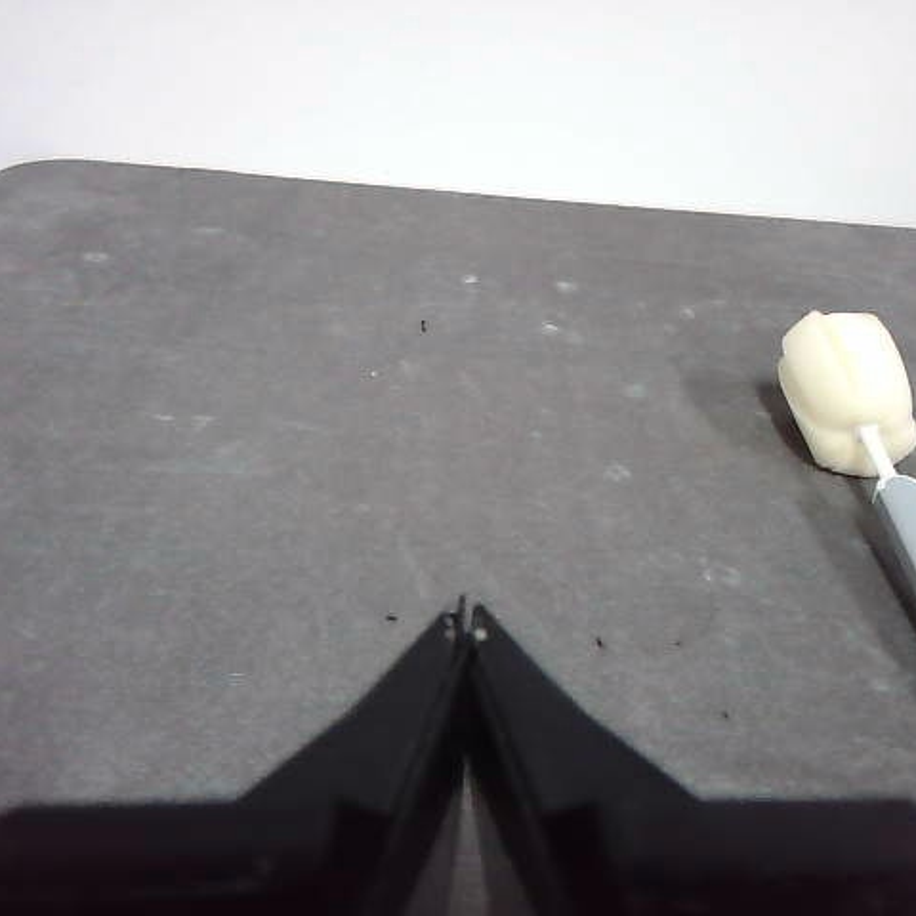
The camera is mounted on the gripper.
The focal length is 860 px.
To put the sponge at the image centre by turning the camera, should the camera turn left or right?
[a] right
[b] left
a
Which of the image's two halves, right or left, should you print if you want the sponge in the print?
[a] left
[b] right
b
